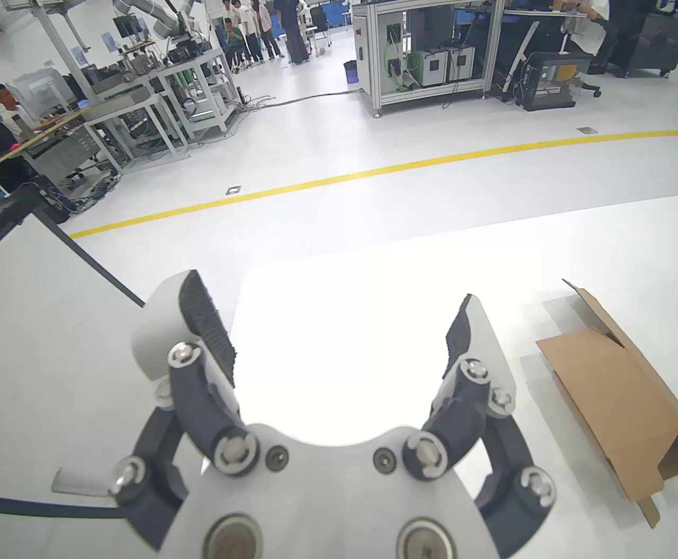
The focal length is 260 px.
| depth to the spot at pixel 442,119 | 2.28 metres |
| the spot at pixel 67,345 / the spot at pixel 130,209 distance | 2.65 metres |
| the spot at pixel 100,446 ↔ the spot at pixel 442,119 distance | 2.96 metres |
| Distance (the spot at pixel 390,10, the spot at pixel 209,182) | 2.17 metres |
